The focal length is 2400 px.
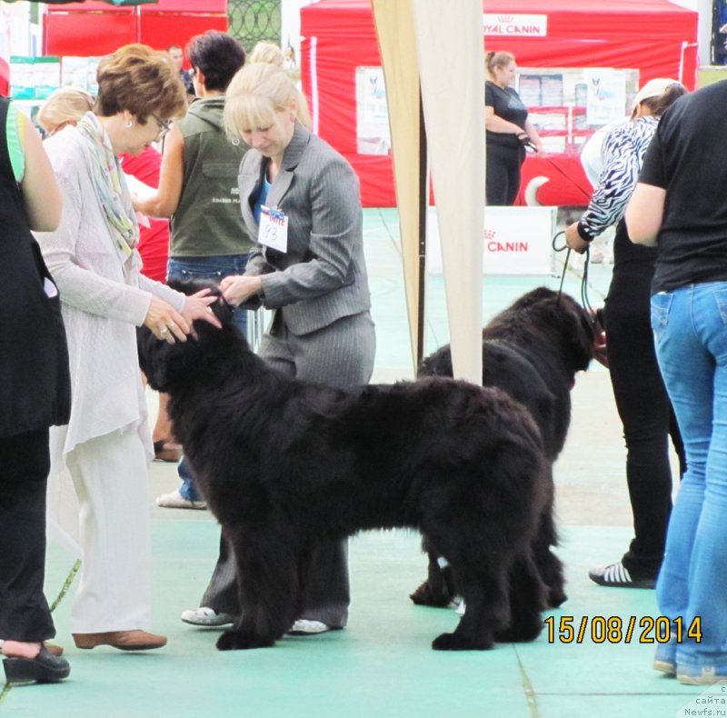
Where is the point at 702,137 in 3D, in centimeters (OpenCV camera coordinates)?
(92, -60, 653)

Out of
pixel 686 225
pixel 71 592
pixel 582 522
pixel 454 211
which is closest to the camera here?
pixel 686 225

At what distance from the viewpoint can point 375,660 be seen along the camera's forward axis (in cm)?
773

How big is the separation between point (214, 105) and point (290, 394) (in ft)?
13.8

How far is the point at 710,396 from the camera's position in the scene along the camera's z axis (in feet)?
22.1

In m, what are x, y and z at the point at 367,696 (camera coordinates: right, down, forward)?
(0.01, 0.99, 7.01)

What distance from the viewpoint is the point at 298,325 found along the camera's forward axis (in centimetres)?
831

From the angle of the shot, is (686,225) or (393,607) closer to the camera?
(686,225)

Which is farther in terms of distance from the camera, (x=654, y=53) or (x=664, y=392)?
(x=654, y=53)

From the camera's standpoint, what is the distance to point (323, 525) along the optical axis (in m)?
7.91

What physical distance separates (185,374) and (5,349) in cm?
141

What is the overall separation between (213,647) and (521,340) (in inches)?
82.9

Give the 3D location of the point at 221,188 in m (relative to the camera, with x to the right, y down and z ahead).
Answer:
(-0.71, -0.85, 11.98)

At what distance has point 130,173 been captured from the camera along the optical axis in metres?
13.8

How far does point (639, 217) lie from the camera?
268 inches

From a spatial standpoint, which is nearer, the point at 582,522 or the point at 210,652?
the point at 210,652

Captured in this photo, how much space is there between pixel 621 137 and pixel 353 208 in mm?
1274

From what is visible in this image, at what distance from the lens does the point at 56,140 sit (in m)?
7.44

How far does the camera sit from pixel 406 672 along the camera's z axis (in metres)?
7.47

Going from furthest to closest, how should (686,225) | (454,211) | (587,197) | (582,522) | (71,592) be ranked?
(587,197)
(582,522)
(71,592)
(454,211)
(686,225)

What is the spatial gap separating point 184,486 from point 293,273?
3.93 meters

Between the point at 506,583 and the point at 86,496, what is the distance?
1.39 meters

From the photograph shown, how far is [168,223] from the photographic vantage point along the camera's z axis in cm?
1349
